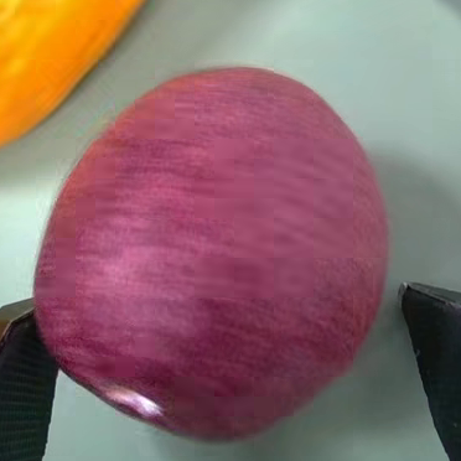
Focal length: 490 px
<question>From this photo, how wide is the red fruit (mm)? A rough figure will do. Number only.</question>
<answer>53</answer>
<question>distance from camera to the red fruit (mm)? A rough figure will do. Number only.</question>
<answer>63</answer>
